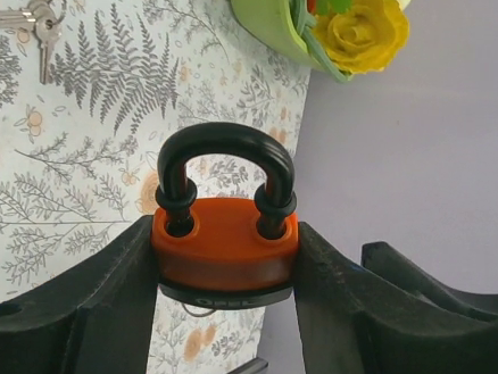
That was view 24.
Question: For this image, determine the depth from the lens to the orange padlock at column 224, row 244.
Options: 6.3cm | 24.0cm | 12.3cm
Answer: 12.3cm

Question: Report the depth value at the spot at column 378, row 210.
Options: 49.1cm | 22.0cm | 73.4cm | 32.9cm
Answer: 73.4cm

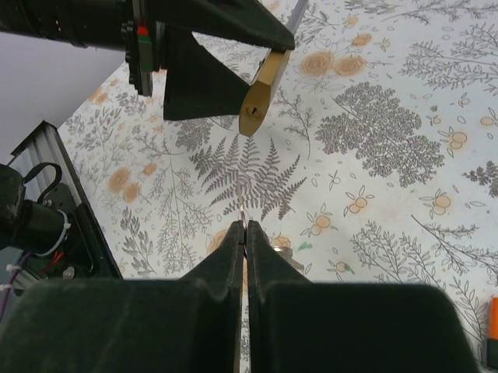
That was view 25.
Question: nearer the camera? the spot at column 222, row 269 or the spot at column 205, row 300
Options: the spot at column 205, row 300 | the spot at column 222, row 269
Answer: the spot at column 205, row 300

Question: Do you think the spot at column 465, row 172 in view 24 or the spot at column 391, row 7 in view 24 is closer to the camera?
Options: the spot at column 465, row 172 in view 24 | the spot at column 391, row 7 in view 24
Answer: the spot at column 391, row 7 in view 24

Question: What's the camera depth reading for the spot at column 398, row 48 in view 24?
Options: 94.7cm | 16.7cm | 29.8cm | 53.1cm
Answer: 53.1cm

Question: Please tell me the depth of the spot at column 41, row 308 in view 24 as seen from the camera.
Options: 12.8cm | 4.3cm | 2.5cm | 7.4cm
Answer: 7.4cm

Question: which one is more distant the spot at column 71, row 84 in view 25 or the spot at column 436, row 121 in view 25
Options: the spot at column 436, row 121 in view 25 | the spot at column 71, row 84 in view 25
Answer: the spot at column 71, row 84 in view 25

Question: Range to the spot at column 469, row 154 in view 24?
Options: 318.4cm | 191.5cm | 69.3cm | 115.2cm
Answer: 69.3cm

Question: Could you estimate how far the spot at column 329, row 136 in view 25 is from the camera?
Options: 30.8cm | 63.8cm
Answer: 30.8cm

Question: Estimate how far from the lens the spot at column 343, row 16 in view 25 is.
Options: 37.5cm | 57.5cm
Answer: 37.5cm

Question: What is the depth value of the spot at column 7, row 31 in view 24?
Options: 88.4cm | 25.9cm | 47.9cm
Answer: 25.9cm

